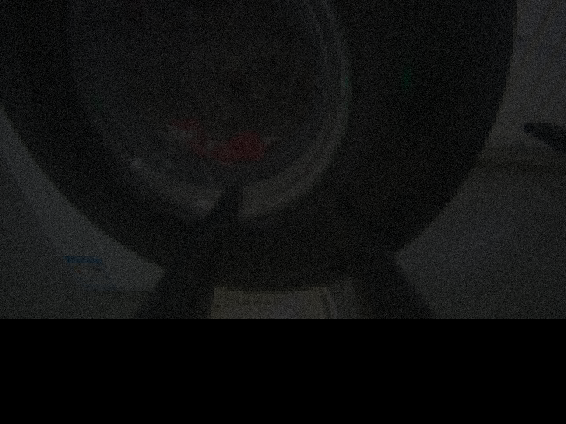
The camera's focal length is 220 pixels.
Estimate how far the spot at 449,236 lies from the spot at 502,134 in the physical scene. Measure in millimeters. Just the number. 1223
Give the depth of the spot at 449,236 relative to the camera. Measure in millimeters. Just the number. 741
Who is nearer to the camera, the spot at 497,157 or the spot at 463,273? spot at 463,273
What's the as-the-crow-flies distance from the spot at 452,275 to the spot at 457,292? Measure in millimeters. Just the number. 58
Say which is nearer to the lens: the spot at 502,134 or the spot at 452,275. spot at 452,275
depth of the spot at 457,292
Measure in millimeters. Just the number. 549
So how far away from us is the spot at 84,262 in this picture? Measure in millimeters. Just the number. 400
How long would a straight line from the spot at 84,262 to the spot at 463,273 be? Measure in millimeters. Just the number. 951
